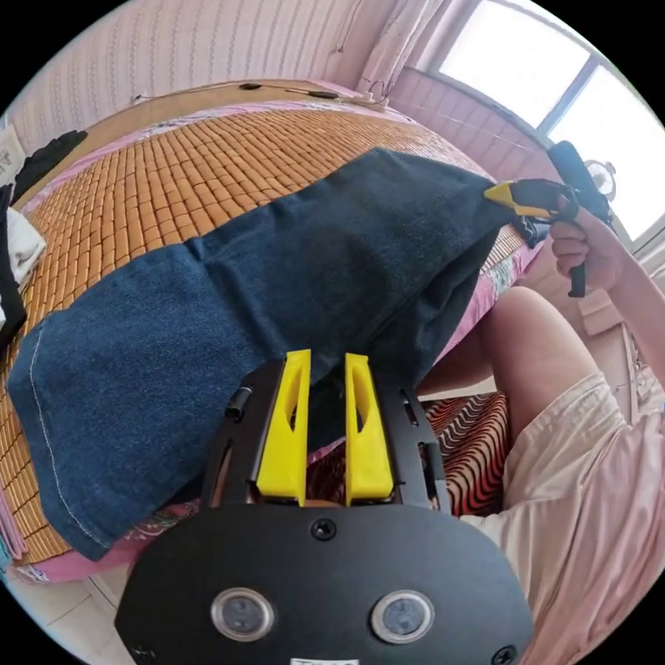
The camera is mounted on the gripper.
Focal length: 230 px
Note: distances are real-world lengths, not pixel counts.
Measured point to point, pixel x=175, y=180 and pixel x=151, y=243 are 0.219 metres apart.
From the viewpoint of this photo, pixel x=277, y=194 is 0.398 metres away.
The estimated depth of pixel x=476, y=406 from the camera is 0.382 metres.
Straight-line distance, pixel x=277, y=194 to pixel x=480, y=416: 0.573 metres.
